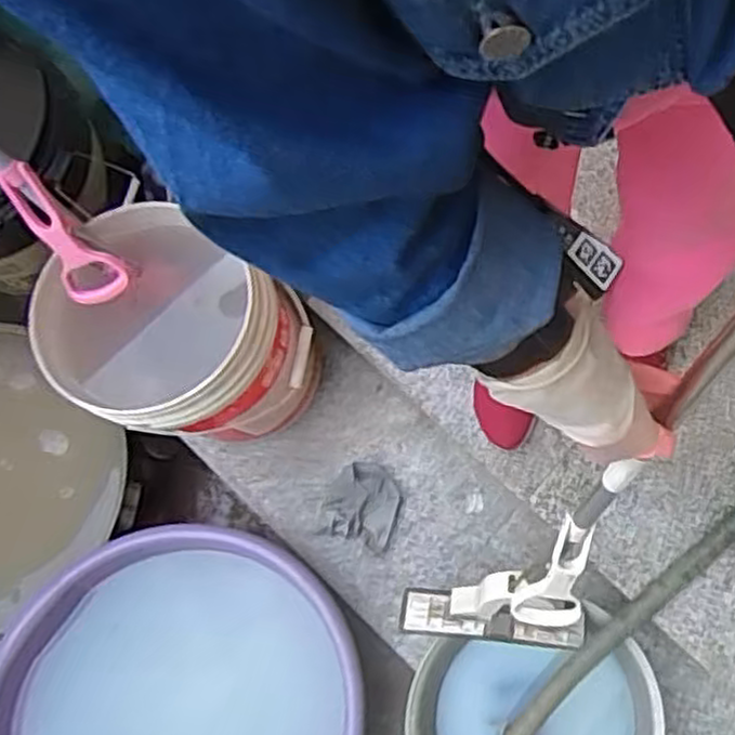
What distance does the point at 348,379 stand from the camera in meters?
1.443

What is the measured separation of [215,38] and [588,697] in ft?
3.786

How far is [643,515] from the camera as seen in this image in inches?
44.83

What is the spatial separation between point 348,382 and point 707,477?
64.5 centimetres

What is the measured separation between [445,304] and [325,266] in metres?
0.061

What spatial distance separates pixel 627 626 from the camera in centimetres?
109.1

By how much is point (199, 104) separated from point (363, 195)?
0.062 meters

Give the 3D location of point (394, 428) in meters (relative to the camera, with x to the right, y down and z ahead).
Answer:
(0.060, 0.105, 1.404)

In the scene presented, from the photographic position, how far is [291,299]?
4.201 feet

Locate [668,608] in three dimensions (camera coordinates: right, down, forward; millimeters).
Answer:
(447, 357, 1098)

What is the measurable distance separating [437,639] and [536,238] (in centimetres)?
94.0

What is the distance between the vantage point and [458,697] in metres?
1.225

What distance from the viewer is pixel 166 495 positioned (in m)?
1.550

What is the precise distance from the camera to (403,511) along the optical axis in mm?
1366

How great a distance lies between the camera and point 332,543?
4.518ft

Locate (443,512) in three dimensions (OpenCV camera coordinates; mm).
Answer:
(141, 247, 1351)

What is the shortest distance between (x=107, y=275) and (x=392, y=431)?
0.511 metres

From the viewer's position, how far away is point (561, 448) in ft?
3.908
